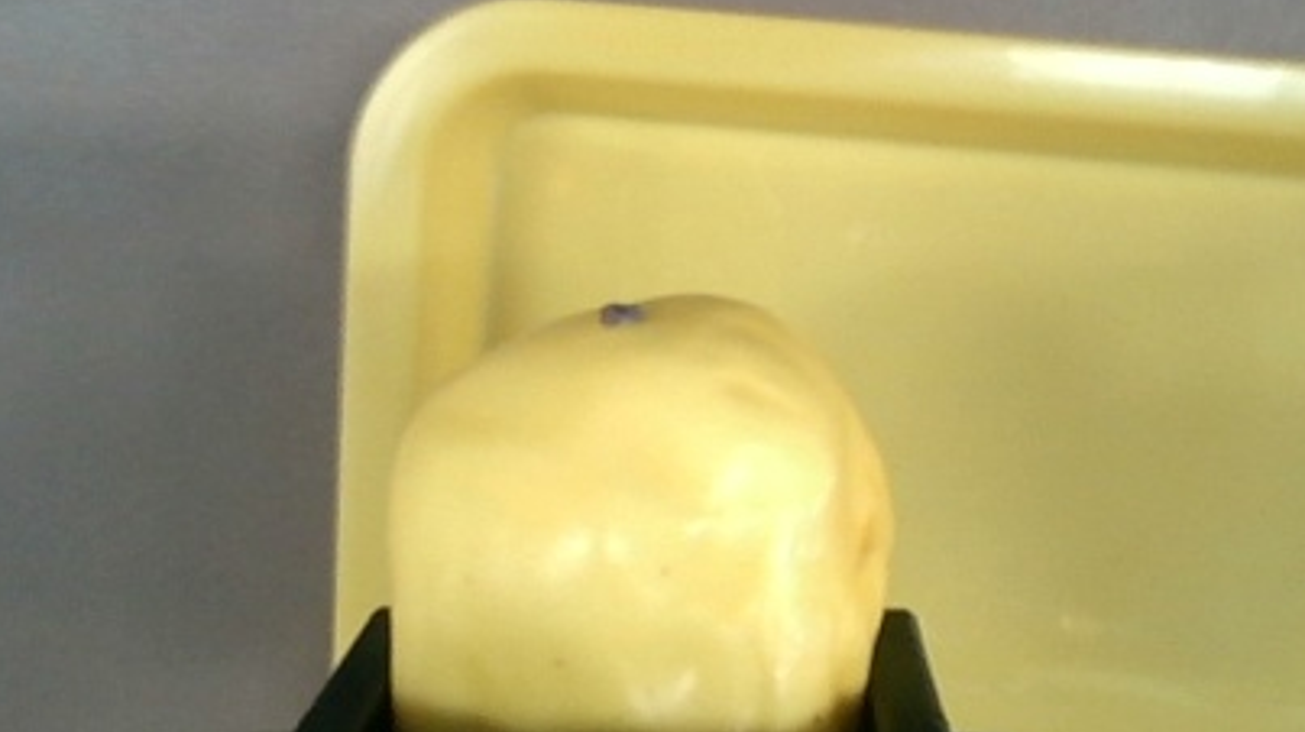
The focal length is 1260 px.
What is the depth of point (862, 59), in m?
0.26
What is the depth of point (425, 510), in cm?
13.2
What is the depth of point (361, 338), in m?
0.27
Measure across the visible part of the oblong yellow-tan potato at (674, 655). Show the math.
True size ~ 5.2 cm
Endpoints: (393, 655), (872, 655)
Size in pixels = 872 - 393 = 479 px
